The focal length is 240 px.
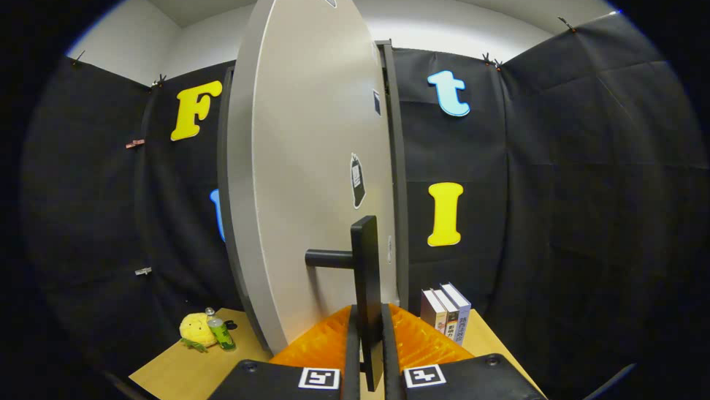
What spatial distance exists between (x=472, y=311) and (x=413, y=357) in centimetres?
94.5

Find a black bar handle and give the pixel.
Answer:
[366,275]

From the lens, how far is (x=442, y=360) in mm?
72

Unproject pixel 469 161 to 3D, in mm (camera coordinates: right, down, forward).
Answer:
(483, -188, 925)

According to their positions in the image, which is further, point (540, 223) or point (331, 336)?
point (540, 223)

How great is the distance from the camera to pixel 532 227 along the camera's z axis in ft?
2.607

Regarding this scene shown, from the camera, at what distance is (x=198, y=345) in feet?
1.800

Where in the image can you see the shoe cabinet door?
[310,172]

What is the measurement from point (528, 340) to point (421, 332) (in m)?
1.161

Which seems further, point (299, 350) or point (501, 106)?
point (501, 106)

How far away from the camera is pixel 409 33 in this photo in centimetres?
91.2

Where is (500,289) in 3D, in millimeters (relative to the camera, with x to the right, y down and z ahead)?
(701, 496, 931)

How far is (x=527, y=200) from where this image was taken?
2.700 feet

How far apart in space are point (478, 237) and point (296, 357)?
1.046 m

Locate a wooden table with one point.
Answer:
(188, 374)

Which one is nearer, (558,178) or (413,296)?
(558,178)

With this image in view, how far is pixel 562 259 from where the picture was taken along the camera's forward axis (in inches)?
24.62

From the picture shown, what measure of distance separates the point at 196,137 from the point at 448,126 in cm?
109.5

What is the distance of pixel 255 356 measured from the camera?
58.7 cm

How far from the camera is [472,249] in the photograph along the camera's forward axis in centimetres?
95.6

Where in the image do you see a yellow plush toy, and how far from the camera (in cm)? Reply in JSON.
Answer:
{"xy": [196, 330], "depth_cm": 58.0}
